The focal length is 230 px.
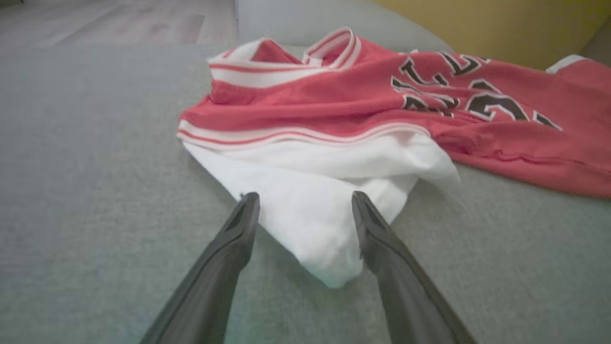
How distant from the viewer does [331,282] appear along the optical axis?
9.9cm

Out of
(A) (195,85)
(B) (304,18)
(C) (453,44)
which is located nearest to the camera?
(A) (195,85)

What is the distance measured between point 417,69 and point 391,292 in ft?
0.622

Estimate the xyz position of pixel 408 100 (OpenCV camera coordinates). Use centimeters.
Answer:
(7.5, -6.0, 16.9)

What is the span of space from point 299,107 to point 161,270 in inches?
4.66

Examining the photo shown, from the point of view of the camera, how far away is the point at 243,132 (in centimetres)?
15.0

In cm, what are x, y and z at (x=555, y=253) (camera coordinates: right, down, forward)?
(14.8, 4.2, 13.0)

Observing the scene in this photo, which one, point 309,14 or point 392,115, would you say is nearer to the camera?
point 392,115

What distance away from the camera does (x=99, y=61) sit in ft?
0.735

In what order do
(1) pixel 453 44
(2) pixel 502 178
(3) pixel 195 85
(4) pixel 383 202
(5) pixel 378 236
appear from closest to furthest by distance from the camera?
(5) pixel 378 236
(4) pixel 383 202
(2) pixel 502 178
(3) pixel 195 85
(1) pixel 453 44

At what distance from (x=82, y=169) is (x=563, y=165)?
1.017ft

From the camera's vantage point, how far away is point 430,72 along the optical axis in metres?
0.195

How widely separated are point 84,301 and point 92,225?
3.5cm

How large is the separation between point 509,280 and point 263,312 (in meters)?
0.125

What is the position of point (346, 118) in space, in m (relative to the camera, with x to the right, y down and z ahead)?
(0.028, -0.044, 0.162)

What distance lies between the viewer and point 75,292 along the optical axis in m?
0.088

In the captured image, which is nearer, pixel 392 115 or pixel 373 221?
pixel 373 221

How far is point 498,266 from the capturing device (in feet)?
0.393

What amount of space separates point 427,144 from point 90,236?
0.572ft

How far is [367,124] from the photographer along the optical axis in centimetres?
15.9

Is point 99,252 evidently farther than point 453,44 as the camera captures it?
No

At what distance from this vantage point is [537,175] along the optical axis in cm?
15.8

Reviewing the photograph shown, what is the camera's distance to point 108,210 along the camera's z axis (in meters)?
0.111
